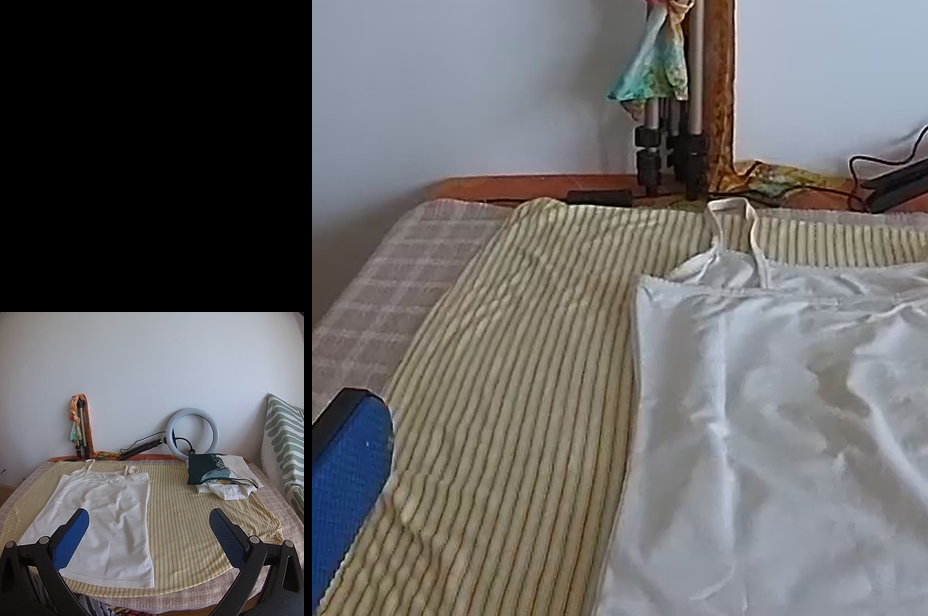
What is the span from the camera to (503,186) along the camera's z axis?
760mm

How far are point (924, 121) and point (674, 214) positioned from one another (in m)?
0.30

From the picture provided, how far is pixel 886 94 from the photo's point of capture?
0.66m

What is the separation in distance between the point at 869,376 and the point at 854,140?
1.094ft

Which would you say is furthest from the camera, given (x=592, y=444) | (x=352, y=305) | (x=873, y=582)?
(x=352, y=305)

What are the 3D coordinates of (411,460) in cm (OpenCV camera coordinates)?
(-13.9, 10.4, 43.4)

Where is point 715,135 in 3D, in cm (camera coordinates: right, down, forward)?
(9.8, -17.5, 67.6)

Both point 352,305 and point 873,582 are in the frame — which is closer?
point 873,582

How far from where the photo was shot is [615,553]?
1.210 ft

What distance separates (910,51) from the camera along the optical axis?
0.63 meters

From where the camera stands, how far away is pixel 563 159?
767 millimetres

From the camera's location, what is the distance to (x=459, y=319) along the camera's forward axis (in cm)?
56.2

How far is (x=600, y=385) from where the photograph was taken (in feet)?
1.60

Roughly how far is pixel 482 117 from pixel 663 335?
0.39m

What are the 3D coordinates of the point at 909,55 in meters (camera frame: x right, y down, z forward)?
(0.305, -0.261, 0.635)

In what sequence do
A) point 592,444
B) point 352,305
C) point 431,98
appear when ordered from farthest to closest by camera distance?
point 431,98, point 352,305, point 592,444

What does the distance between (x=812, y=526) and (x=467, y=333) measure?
0.31 metres

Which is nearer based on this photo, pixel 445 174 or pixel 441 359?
pixel 441 359

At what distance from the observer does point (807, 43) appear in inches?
25.51

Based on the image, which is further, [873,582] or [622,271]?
[622,271]

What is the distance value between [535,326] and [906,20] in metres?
0.48

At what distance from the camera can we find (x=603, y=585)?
0.35 metres

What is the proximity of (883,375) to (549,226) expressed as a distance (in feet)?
1.15
